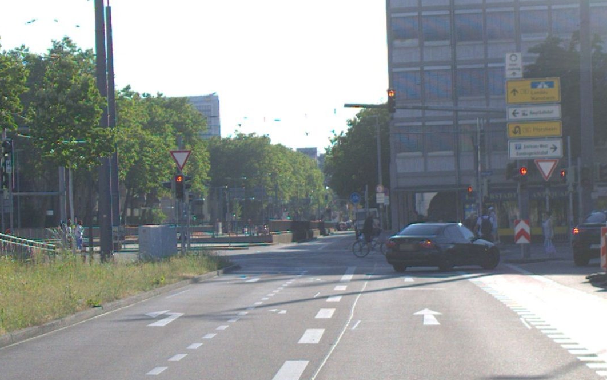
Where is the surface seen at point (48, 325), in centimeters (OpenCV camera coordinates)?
(-345, 181, 2636)

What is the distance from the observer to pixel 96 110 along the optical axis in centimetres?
4799

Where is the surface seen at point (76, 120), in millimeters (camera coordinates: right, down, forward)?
(-5578, -1702, 47924)

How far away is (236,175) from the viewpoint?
6794 cm

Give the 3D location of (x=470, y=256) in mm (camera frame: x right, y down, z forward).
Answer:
(4779, 1907, 56539)

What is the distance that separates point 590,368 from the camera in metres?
20.4

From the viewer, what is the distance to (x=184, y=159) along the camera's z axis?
223ft

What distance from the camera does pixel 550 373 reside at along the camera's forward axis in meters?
19.6

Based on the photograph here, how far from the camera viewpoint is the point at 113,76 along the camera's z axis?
48754mm

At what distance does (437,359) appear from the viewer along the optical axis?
21.6 m

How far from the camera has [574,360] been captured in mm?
21290

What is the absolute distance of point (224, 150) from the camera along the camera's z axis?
67.7 meters
